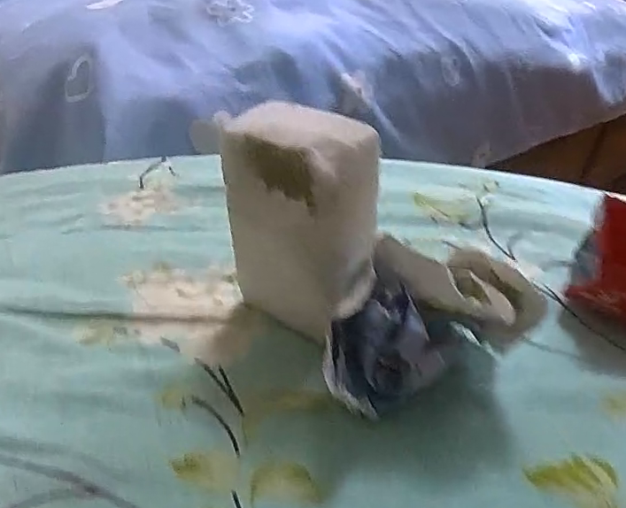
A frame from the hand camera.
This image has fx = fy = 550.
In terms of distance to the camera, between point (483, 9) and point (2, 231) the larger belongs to point (483, 9).
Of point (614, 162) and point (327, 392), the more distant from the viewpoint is point (614, 162).
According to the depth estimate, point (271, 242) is 18.9 cm from the camera.
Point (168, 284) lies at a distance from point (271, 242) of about 7.0 cm.
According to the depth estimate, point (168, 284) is 23.6 cm from the camera.
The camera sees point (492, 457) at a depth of 16.3 cm.
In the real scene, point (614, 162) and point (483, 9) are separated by 77.6 cm, point to point.
